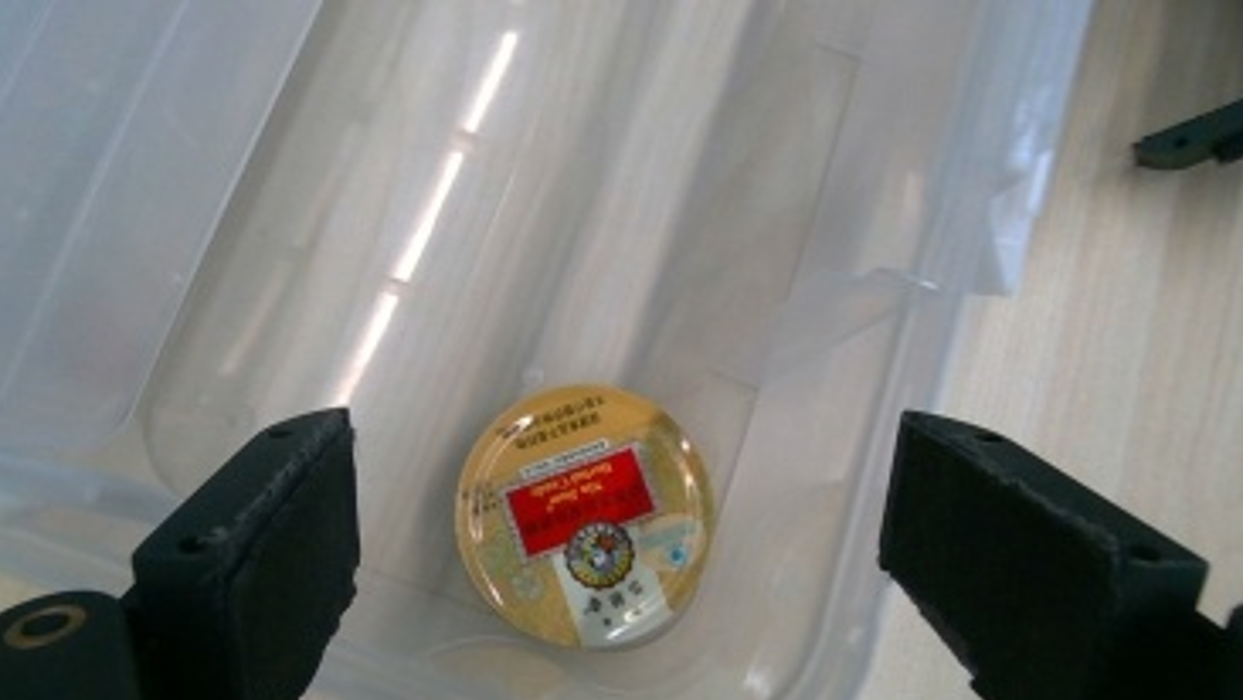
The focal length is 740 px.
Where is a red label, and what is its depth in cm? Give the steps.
Location: (585, 511)
Opposite edges: (518, 524), (642, 478)
Size in the image = sqrt((642 - 518)**2 + (524 - 478)**2) = 132 px
Physical size ~ 3.6 cm
Depth = focal length * physical size / size in the image = 740 * 3.6 / 132 = 20.2 cm
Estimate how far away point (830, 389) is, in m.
0.234
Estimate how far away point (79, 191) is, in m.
0.237
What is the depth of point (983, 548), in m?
0.082
